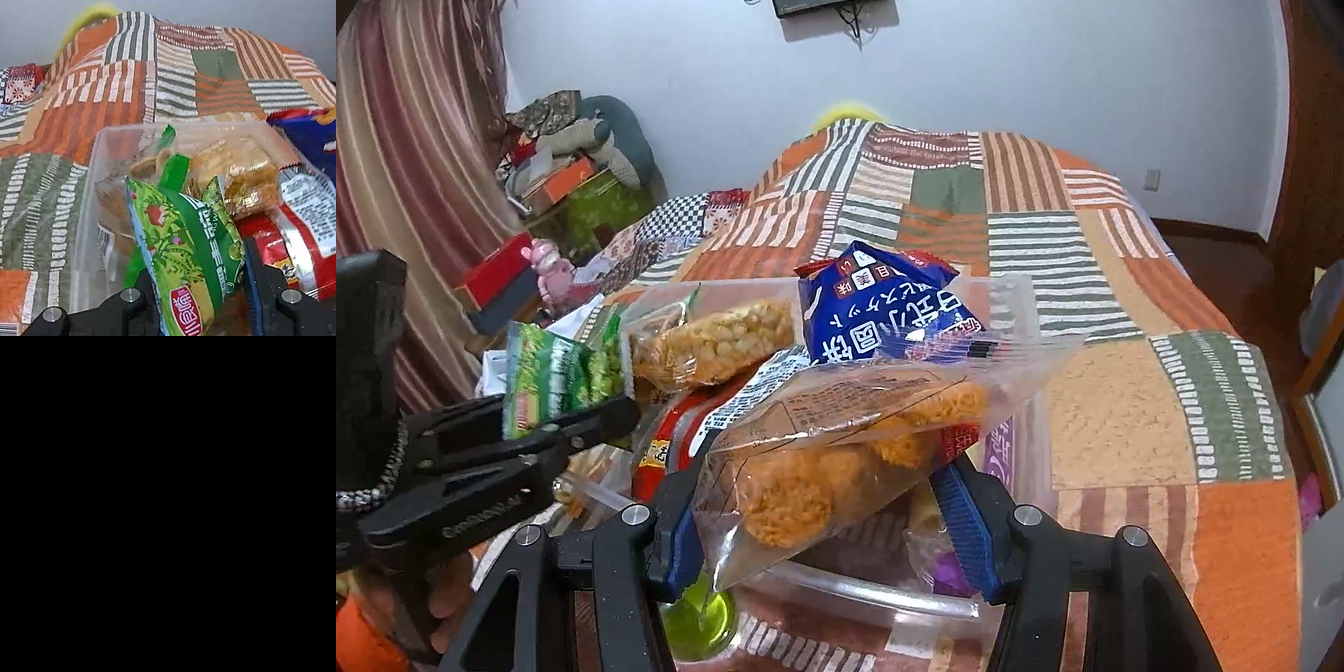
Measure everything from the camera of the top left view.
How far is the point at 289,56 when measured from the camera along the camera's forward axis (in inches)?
22.39

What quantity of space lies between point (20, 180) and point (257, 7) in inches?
61.95

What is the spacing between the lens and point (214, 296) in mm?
79

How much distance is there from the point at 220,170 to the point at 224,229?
0.049 meters

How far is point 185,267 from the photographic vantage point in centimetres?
7.8

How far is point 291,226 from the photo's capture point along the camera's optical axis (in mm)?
131

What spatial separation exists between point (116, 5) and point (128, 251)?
1404 mm

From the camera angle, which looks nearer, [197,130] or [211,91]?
[197,130]

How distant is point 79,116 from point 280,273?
355mm

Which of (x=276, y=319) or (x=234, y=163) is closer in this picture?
(x=276, y=319)

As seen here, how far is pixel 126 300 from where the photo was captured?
0.075 metres

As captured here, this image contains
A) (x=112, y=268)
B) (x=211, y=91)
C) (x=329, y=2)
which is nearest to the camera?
(x=112, y=268)

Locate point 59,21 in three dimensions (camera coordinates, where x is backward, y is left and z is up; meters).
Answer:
(-1.161, 0.607, 0.768)

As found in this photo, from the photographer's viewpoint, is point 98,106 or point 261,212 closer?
point 261,212

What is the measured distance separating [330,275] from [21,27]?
1.575 meters

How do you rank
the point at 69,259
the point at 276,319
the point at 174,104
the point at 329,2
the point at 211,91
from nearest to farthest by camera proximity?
the point at 276,319
the point at 69,259
the point at 174,104
the point at 211,91
the point at 329,2

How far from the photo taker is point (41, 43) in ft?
3.988

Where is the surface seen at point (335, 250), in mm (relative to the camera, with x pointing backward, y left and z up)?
(-111, -85, -43)

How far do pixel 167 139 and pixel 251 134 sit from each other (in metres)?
0.061

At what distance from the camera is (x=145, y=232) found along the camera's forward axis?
8.1 centimetres

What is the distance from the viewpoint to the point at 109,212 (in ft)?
0.436

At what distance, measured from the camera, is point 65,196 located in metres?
0.220

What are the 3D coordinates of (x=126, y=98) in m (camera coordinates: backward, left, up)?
(-0.411, 0.069, 0.111)
